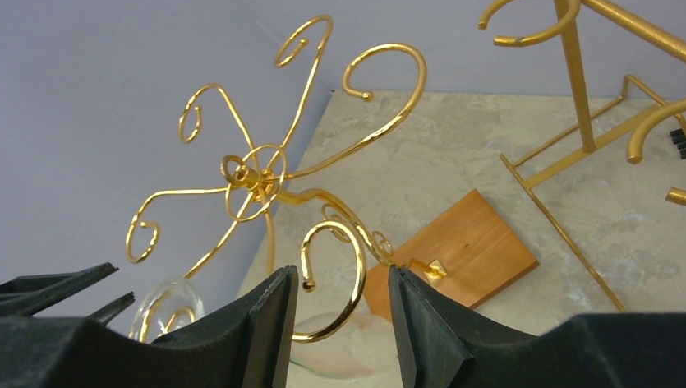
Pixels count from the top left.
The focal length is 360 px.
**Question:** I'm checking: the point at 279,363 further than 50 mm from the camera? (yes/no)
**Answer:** Yes

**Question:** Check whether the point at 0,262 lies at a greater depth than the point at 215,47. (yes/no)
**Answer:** No

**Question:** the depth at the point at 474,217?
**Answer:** 451 mm

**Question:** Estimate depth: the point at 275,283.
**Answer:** 116 mm

